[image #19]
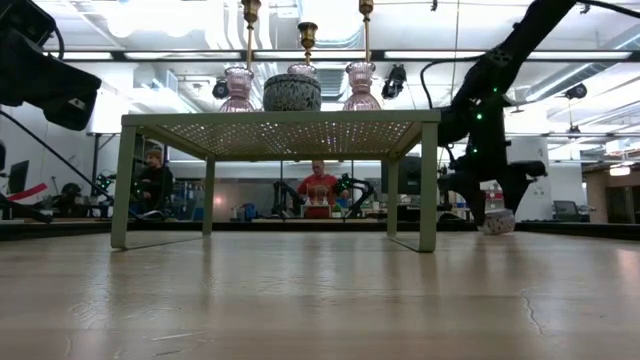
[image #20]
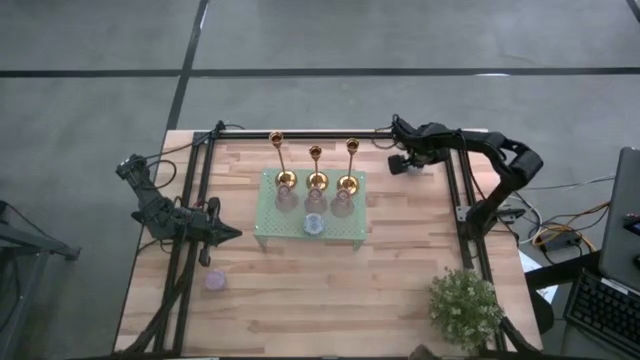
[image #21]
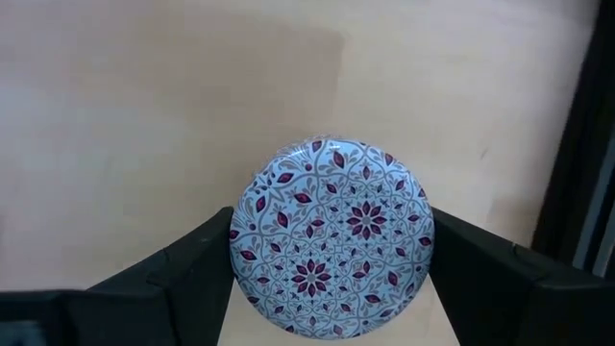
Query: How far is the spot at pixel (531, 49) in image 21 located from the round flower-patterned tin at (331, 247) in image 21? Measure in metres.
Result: The distance is about 0.122 metres.
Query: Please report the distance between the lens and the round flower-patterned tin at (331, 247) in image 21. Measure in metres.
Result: Around 0.091 metres.
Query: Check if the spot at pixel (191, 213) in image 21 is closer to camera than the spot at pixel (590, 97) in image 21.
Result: Yes
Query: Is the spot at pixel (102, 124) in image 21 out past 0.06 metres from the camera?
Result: Yes
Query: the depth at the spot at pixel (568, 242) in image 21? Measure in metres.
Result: Looks like 0.144 metres.
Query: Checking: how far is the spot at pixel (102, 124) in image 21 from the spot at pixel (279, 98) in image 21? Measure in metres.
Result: My estimate is 0.060 metres.
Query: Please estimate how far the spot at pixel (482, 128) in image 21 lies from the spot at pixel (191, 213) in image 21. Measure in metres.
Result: Best guess: 0.124 metres.
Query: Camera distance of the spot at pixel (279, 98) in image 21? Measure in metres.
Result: 0.114 metres.
